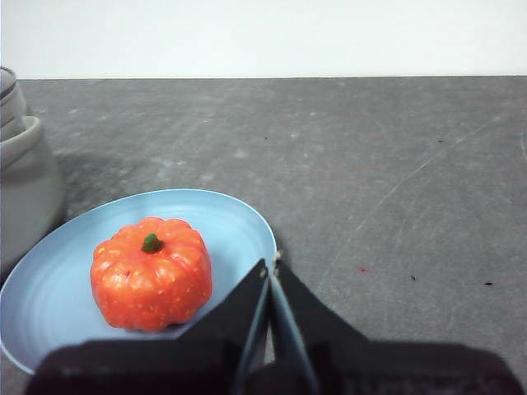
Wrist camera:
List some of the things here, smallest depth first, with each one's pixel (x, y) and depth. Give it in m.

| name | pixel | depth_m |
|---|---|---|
| orange pumpkin | [154, 273] | 0.230 |
| light blue plate | [47, 304] | 0.278 |
| gray pot | [33, 202] | 0.291 |

